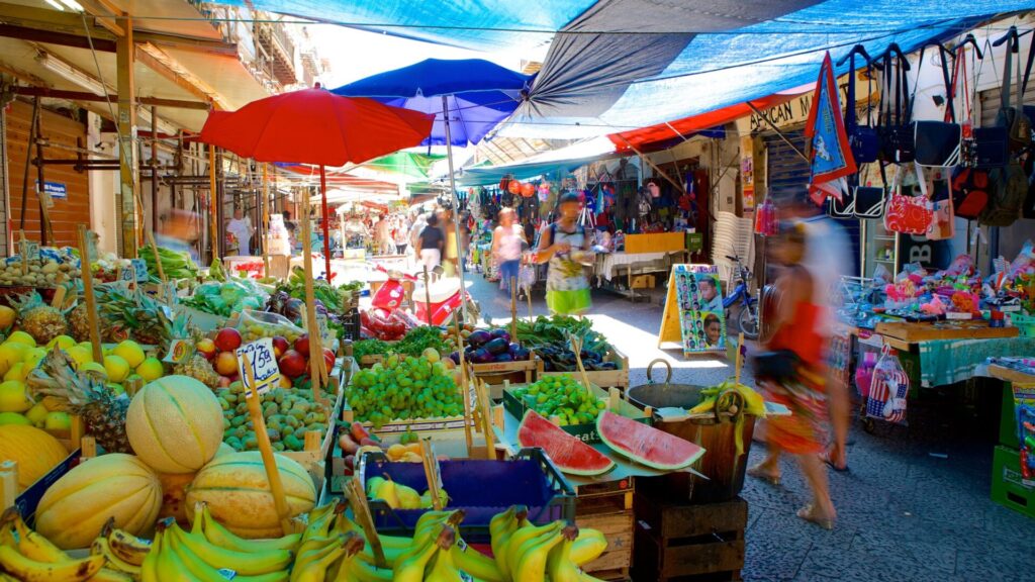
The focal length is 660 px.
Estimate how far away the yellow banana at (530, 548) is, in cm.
174.2
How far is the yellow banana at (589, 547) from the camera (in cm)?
193.1
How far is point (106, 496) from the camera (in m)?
1.979
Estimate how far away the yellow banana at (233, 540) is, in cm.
190.5
